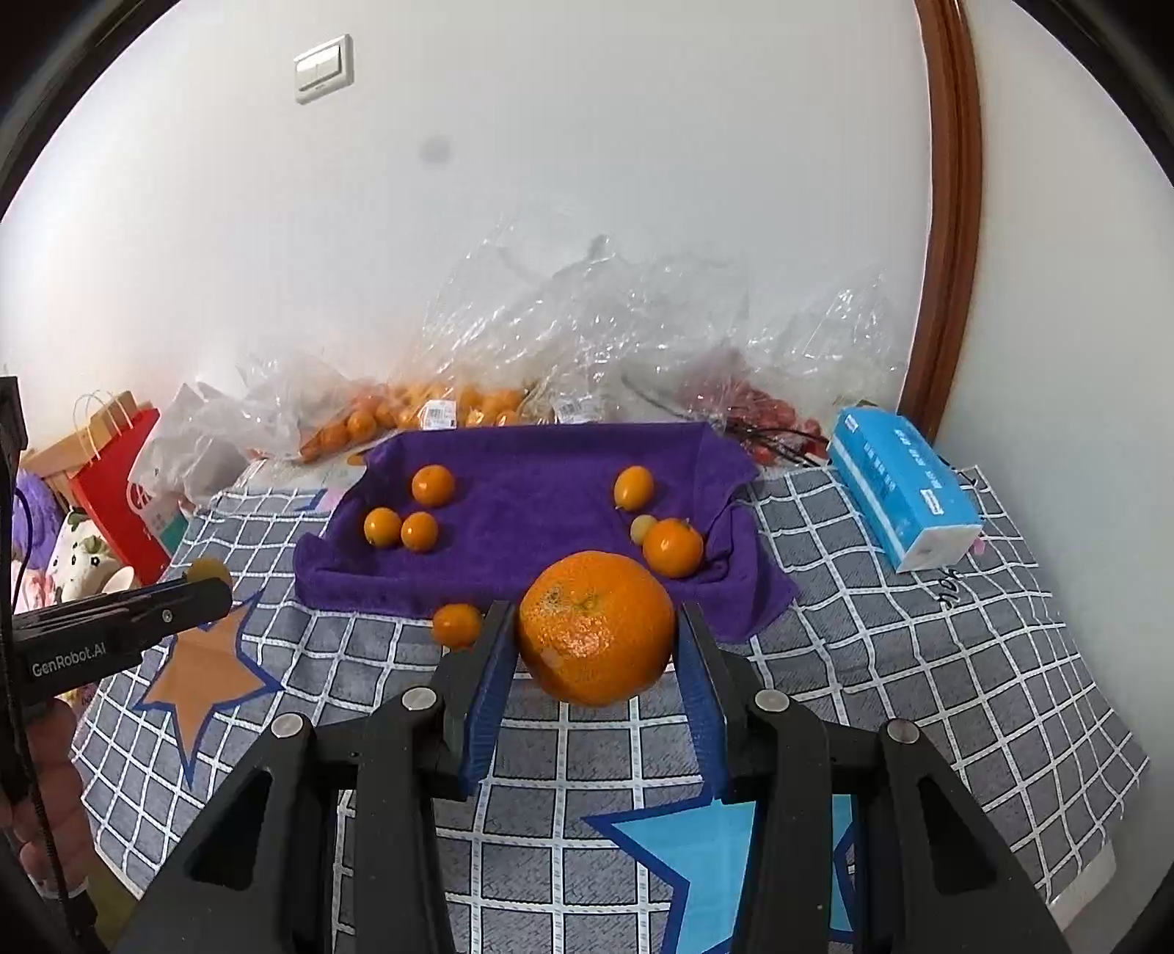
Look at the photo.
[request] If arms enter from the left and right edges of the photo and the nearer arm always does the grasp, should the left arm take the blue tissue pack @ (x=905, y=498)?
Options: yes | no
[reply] no
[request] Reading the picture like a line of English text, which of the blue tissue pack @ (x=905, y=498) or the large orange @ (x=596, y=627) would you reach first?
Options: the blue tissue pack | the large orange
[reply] the large orange
